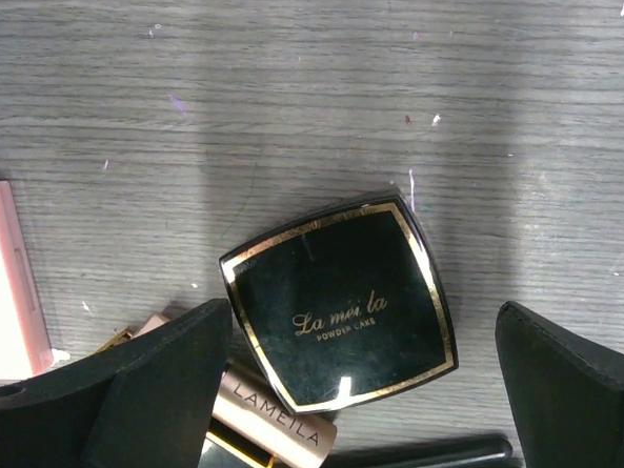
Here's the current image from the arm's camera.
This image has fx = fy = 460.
Point to a gold tube, then give the depth in centimeters. (Use 'null' if it's out of view.)
<269, 420>, 16.0 centimeters
